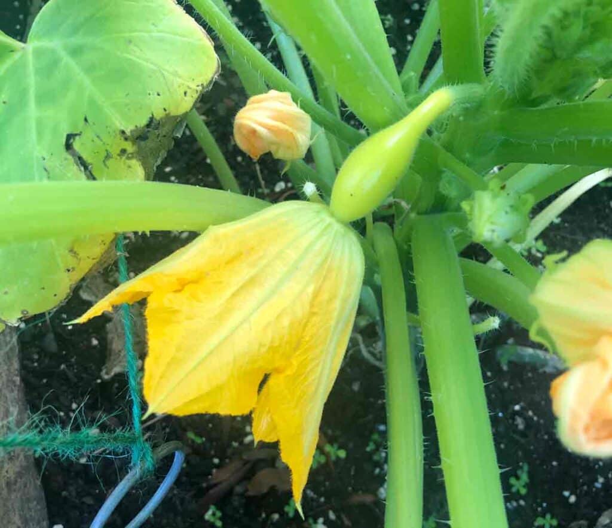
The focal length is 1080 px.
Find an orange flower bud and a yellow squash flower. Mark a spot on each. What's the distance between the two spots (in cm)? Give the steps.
Orange flower bud: pixel (273, 127), depth ~ 52.9 cm
Yellow squash flower: pixel (253, 324), depth ~ 45.6 cm
Offset across the image ~ 9.2 cm
Depth offset = 52.9 - 45.6 = 7.3 cm
Straight-line distance = sqrt(offset across the image**2 + depth offset**2) = sqrt(9.2**2 + 7.3**2) = 11.7 cm
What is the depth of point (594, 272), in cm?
40.9
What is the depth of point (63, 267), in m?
0.546
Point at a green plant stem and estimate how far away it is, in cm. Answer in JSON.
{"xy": [456, 384], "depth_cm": 48.2}
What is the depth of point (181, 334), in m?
0.452
